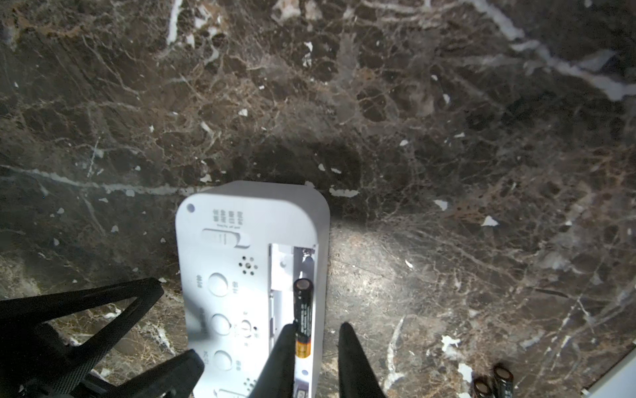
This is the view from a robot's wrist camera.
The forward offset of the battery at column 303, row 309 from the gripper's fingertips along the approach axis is 1.4 cm.
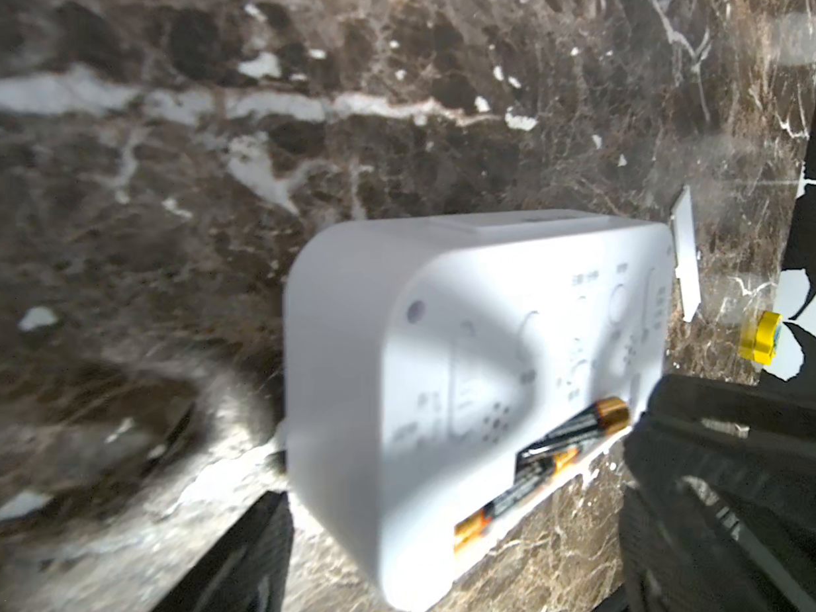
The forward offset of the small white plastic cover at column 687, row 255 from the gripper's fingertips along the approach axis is 21.4 cm.
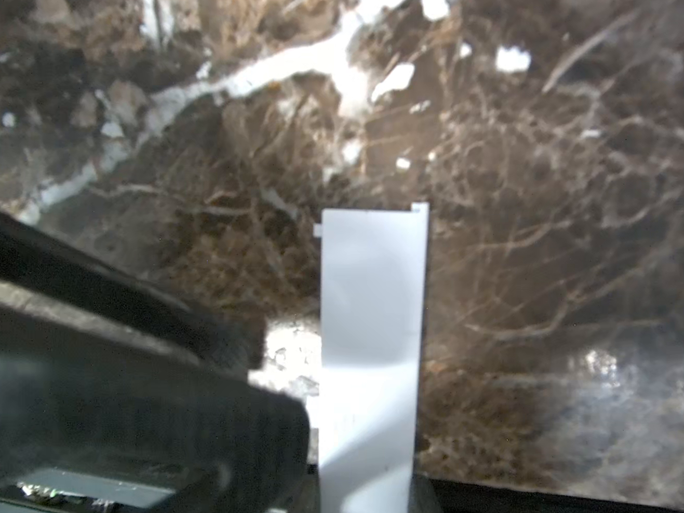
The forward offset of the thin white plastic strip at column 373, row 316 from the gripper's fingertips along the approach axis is 1.0 cm.
